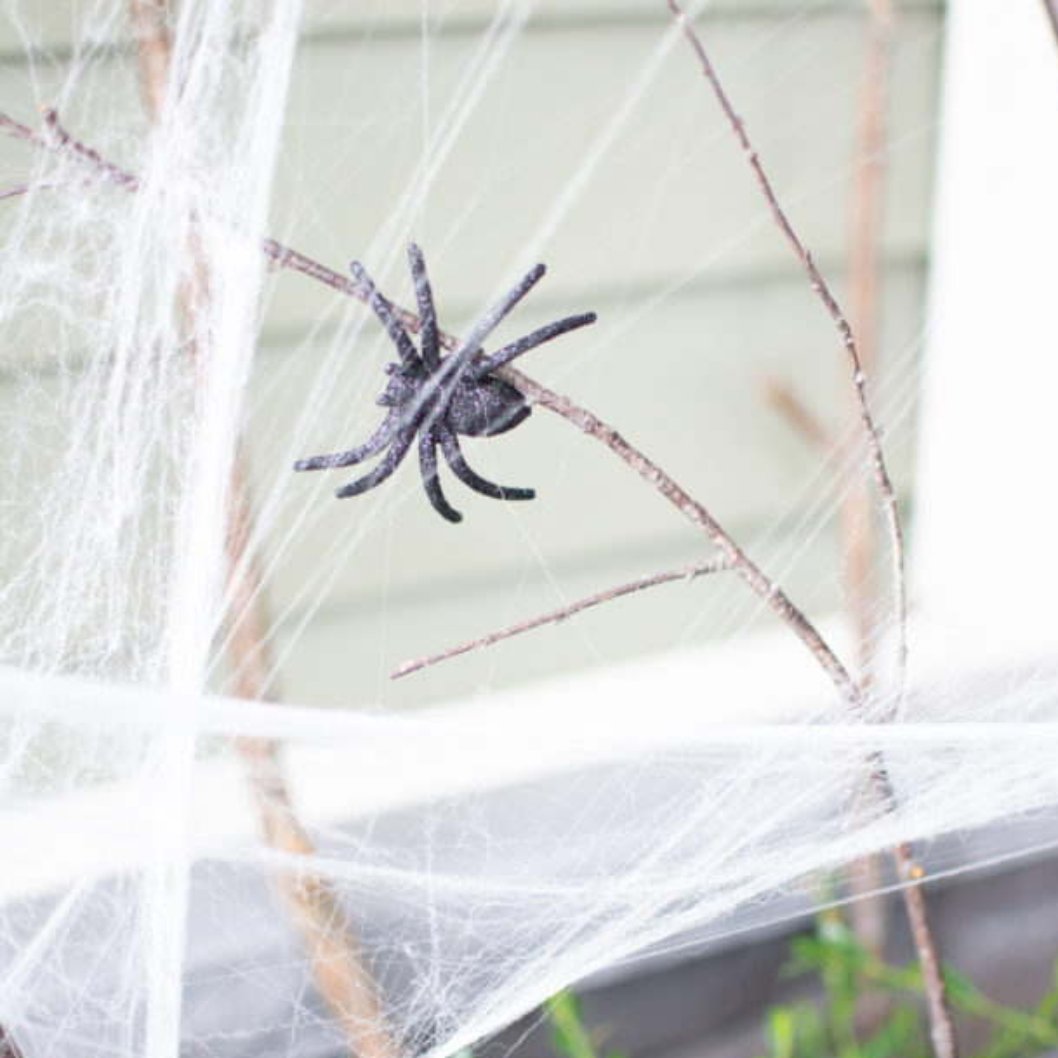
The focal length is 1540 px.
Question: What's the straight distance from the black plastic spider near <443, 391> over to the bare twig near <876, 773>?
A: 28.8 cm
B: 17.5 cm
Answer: B

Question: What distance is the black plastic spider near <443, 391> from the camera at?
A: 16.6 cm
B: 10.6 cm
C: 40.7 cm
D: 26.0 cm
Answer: C

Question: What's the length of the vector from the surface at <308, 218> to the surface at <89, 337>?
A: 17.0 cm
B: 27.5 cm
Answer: A

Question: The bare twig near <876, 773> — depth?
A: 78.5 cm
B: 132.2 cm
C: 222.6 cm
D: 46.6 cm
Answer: D

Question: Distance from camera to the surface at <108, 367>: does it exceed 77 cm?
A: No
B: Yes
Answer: A

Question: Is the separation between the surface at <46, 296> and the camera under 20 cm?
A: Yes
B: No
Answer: B

